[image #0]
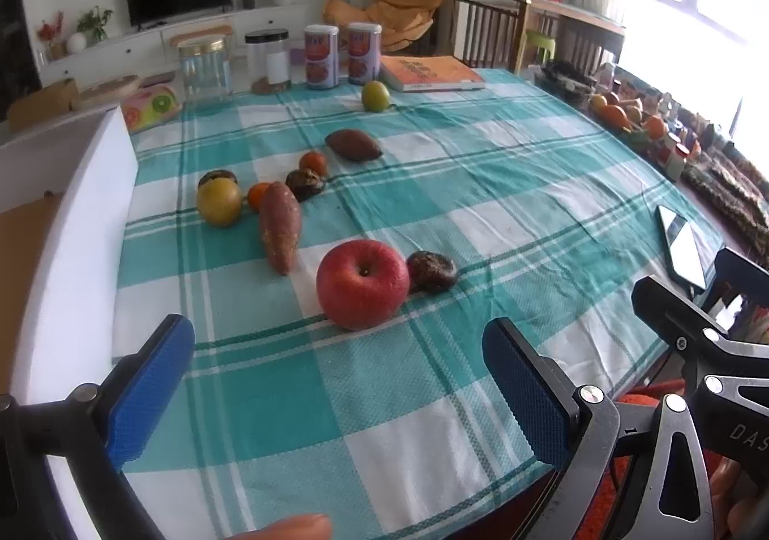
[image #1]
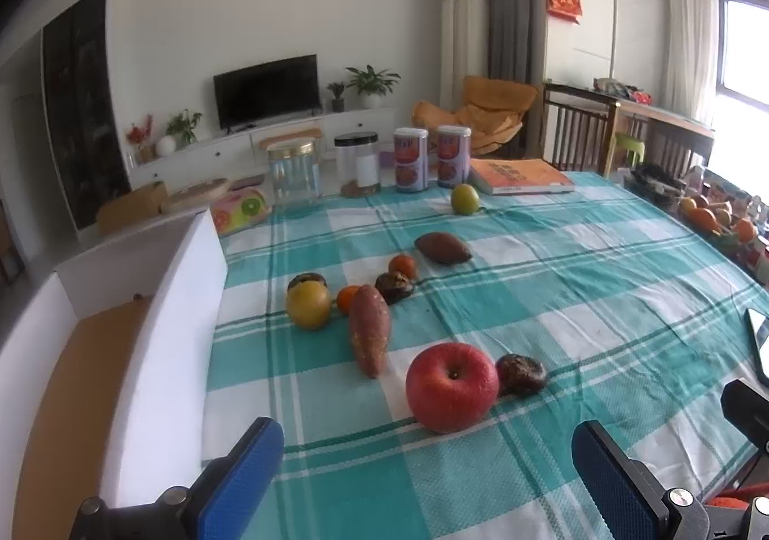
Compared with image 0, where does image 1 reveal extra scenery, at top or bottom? top
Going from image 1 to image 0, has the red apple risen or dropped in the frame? risen
